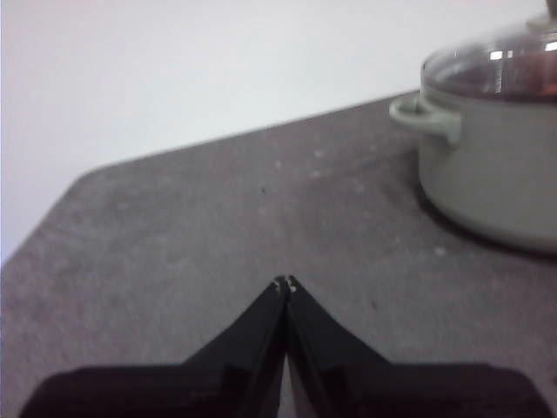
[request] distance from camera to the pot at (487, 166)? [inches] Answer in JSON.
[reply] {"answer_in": 11.9}
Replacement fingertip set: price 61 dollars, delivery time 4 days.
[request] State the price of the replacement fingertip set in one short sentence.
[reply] The replacement fingertip set costs 61 dollars.
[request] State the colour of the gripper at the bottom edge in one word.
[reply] Black
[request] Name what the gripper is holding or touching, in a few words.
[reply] Nothing; the gripper is empty.
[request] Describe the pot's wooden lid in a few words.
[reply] The lid is glass, not wooden.
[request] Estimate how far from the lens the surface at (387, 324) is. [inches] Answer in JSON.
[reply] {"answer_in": 11.9}
